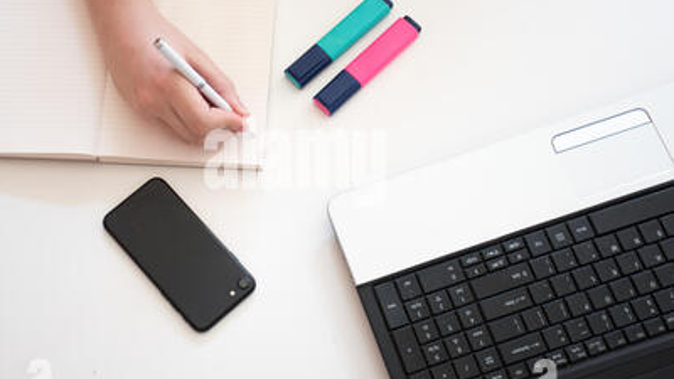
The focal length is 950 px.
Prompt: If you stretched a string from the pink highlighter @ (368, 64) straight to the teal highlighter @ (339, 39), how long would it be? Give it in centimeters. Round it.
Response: 4 cm

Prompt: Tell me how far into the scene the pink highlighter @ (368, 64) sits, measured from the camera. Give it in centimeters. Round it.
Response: 88 cm

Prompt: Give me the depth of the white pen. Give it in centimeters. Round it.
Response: 83 cm

